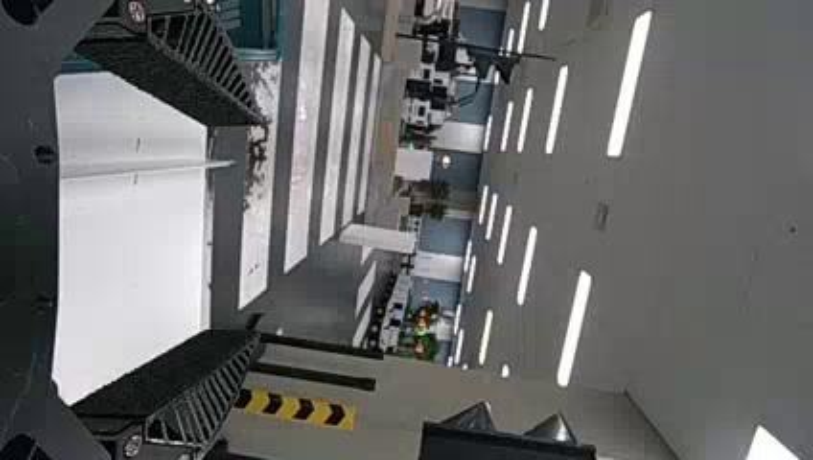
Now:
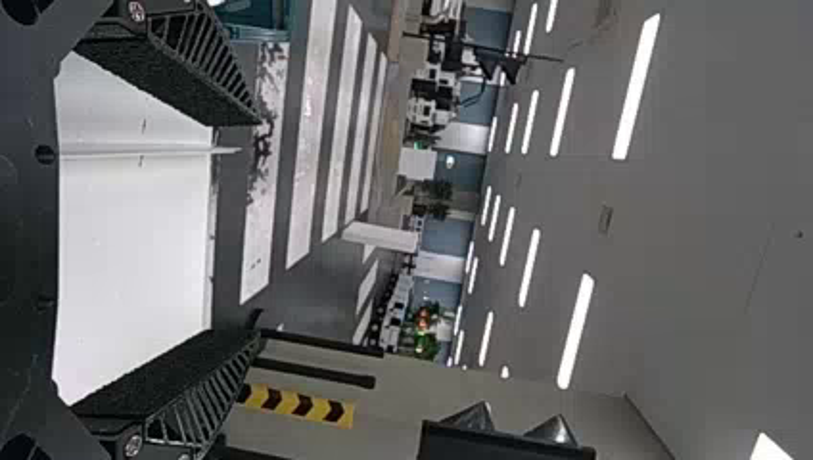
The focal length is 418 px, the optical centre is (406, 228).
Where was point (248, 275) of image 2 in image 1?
[246, 280]
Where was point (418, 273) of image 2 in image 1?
[417, 273]
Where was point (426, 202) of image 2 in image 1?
[423, 202]
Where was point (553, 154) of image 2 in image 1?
[548, 152]
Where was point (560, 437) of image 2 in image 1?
[561, 436]
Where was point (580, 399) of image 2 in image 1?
[579, 397]
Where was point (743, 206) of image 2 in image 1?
[736, 201]
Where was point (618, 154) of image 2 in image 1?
[613, 151]
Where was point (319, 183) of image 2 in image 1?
[315, 186]
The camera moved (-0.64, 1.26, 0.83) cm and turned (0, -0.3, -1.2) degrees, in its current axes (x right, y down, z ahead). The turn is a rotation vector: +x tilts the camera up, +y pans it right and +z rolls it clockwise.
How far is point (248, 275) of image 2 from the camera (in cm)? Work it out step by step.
Match in image 1: (246, 280)
Lens distortion: small
Corrected for the turn = (246, 280) rotated by (0, 0.3, 1.2) degrees = (247, 277)
Disparity in y = 277 - 275 = 2 px, too small to triangulate
Depth ≈ 256.7 cm
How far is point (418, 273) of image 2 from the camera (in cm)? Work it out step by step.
Match in image 1: (417, 273)
Lens distortion: small
Corrected for the turn = (417, 273) rotated by (0, 0.3, 1.2) degrees = (418, 273)
Disparity in x = 418 - 418 = 0 px, too small to triangulate
Depth ≈ 1425.6 cm
